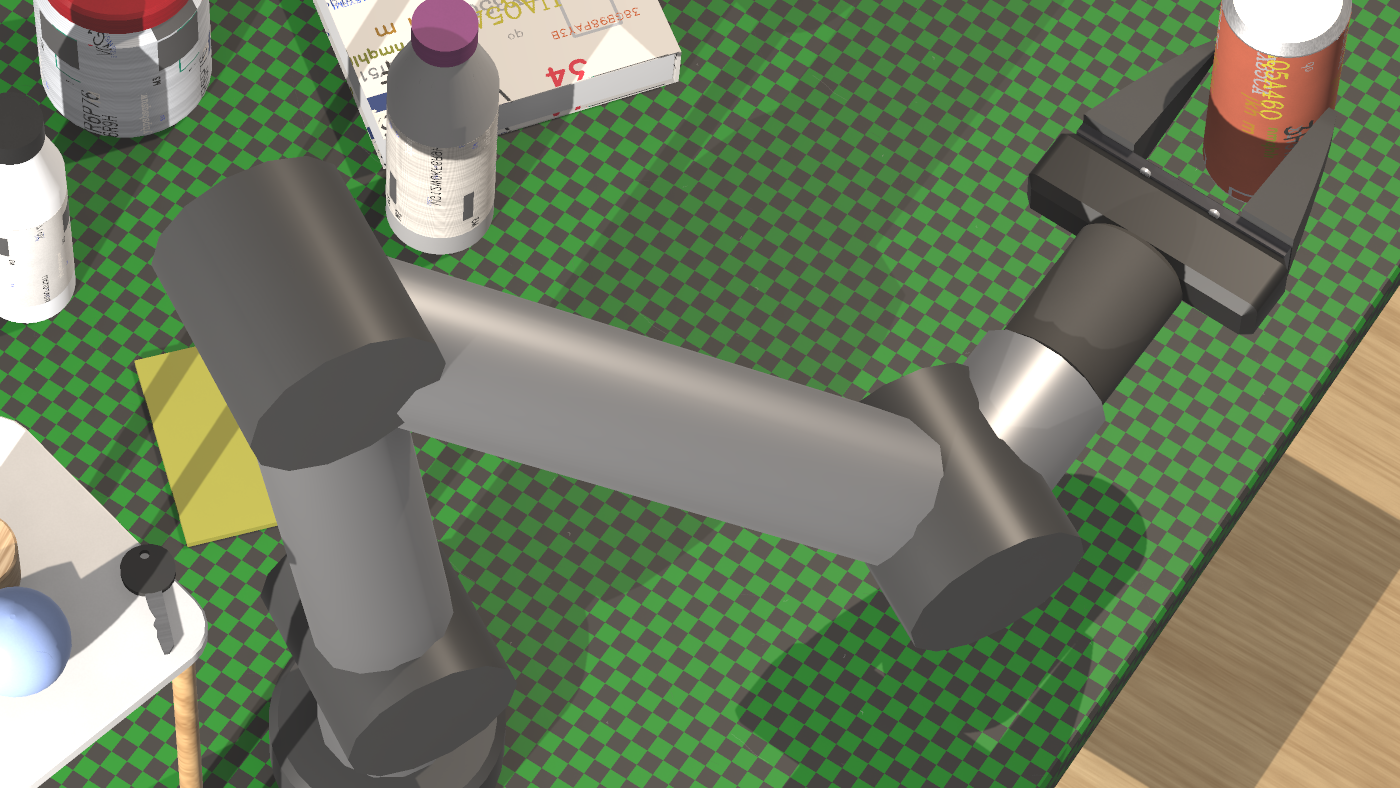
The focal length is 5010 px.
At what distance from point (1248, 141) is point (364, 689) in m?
0.436

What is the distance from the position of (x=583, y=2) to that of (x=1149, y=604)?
0.401 meters

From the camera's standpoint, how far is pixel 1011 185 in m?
2.393

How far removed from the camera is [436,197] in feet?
7.581

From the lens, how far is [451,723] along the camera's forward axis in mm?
2127

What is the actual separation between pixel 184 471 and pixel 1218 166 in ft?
1.634

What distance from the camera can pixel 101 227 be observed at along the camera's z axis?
235.2 centimetres

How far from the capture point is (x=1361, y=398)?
3.115m

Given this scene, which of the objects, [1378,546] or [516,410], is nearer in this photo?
[516,410]

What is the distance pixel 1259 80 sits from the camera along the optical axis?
205.7 centimetres

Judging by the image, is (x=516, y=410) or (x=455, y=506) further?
(x=455, y=506)

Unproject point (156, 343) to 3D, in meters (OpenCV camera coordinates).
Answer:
(-0.252, -0.023, 2.323)

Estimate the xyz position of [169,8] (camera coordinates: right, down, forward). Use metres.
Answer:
(-0.243, -0.177, 2.297)

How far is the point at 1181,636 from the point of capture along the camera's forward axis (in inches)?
119.13

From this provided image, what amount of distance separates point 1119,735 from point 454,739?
921mm

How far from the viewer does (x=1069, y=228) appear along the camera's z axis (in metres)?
2.081
